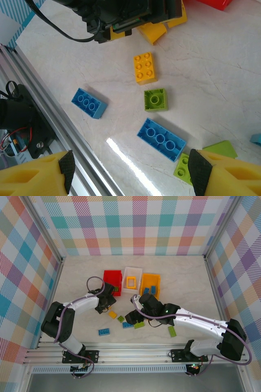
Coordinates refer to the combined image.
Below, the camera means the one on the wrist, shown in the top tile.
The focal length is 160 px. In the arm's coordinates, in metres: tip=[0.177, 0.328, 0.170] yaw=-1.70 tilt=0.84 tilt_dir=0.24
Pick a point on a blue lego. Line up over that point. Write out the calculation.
Blue lego: pixel (161, 139)
Going straight down, the gripper lands at: (170, 152)
Error right in the picture ~ -0.012 m
Error up in the picture ~ 0.019 m
Picture right, in the arm's axes = (cos(yaw), sin(yaw)) = (cos(-1.70), sin(-1.70)) = (-0.129, -0.992)
Picture up, in the arm's axes = (-sin(yaw), cos(yaw)) = (0.992, -0.129)
Move = error right * picture right + error up * picture up = -0.012 * (-0.129, -0.992) + 0.019 * (0.992, -0.129) = (0.020, 0.009) m
New position = tip + move = (0.177, 0.328) + (0.020, 0.009) = (0.197, 0.337) m
Length of the move = sqrt(0.020**2 + 0.009**2) = 0.022 m
Already lined up (within 0.02 m)? 0.022 >= 0.02, so no
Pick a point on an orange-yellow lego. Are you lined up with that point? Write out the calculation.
Orange-yellow lego: pixel (144, 68)
Going straight down, the gripper lands at: (170, 152)
Error right in the picture ~ -0.030 m
Error up in the picture ~ 0.132 m
Picture right, in the arm's axes = (cos(yaw), sin(yaw)) = (cos(-1.70), sin(-1.70)) = (-0.129, -0.992)
Picture up, in the arm's axes = (-sin(yaw), cos(yaw)) = (0.992, -0.129)
Move = error right * picture right + error up * picture up = -0.030 * (-0.129, -0.992) + 0.132 * (0.992, -0.129) = (0.135, 0.013) m
New position = tip + move = (0.177, 0.328) + (0.135, 0.013) = (0.312, 0.341) m
Length of the move = sqrt(0.135**2 + 0.013**2) = 0.136 m
Lined up (within 0.02 m)? 0.136 >= 0.02, so no
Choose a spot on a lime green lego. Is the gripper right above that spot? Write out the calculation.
Lime green lego: pixel (156, 99)
Going straight down, the gripper lands at: (170, 152)
Error right in the picture ~ -0.015 m
Error up in the picture ~ 0.078 m
Picture right, in the arm's axes = (cos(yaw), sin(yaw)) = (cos(-1.70), sin(-1.70)) = (-0.129, -0.992)
Picture up, in the arm's axes = (-sin(yaw), cos(yaw)) = (0.992, -0.129)
Move = error right * picture right + error up * picture up = -0.015 * (-0.129, -0.992) + 0.078 * (0.992, -0.129) = (0.079, 0.005) m
New position = tip + move = (0.177, 0.328) + (0.079, 0.005) = (0.256, 0.333) m
Length of the move = sqrt(0.079**2 + 0.005**2) = 0.079 m
Lined up (within 0.02 m)? 0.079 >= 0.02, so no
